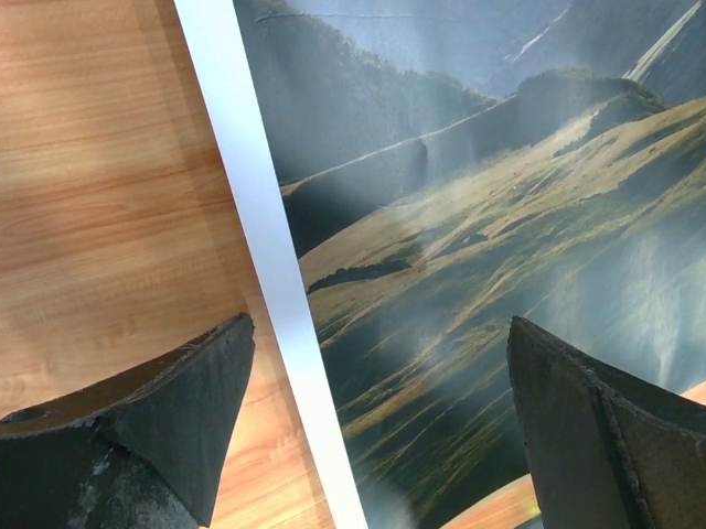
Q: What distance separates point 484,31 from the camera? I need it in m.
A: 0.138
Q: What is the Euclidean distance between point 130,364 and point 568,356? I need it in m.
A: 0.123
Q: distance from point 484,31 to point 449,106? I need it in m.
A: 0.023
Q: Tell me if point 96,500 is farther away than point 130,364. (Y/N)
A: N.
